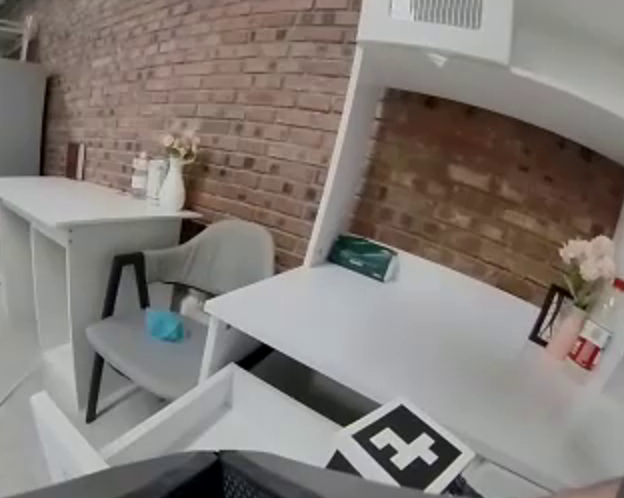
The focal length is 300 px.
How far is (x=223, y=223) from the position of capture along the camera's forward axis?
3.363 feet

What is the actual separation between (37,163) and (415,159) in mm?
2276

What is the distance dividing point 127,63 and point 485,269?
1754 mm

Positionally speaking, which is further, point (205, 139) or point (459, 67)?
point (205, 139)

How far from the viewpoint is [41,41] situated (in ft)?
5.047

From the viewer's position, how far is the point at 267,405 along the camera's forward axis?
0.435 metres

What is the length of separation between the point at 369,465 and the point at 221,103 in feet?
4.061

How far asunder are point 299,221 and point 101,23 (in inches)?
65.63

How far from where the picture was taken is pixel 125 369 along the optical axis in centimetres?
59.8

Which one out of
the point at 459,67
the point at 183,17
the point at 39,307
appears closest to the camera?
the point at 459,67

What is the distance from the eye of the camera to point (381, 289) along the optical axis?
2.405 feet

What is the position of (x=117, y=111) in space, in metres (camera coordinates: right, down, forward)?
(-0.952, -0.765, 1.308)

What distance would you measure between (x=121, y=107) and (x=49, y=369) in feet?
4.436

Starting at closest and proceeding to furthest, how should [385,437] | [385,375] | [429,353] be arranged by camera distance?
[385,437], [385,375], [429,353]

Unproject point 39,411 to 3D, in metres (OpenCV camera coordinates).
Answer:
(-0.211, 0.128, 0.153)

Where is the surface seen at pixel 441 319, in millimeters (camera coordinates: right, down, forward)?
(274, 138, 635)

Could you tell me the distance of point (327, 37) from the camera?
3.113ft

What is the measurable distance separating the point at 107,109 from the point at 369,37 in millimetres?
1437

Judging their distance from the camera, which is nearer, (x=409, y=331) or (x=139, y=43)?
(x=409, y=331)

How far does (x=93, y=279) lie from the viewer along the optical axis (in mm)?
757

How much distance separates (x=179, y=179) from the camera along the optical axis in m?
1.080

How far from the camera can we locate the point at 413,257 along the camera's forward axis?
87.4 cm

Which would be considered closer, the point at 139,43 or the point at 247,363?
the point at 247,363
